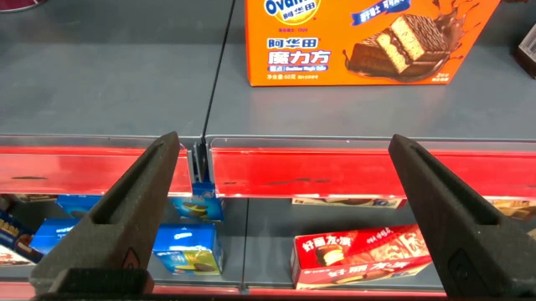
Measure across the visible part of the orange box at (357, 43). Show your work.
Actual span ≈ 17.7 cm
Edge pixels: (246, 43), (473, 43)
Apparent span = 473 − 246 = 227 px
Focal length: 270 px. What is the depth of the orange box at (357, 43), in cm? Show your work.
Depth = focal length × actual span ÷ apparent span = 270 × 17.7 ÷ 227 = 21.1 cm
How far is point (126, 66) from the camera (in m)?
0.263
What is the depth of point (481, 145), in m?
0.197
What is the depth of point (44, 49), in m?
0.283
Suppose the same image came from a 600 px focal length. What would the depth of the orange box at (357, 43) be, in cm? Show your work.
Depth = focal length × actual span ÷ apparent span = 600 × 17.7 ÷ 227 = 46.8 cm
